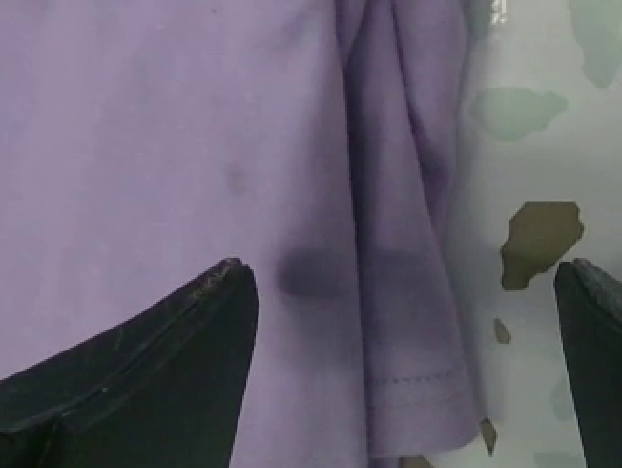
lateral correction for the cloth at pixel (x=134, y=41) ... Left: 2.4 inches
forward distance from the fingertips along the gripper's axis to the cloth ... 2.1 inches
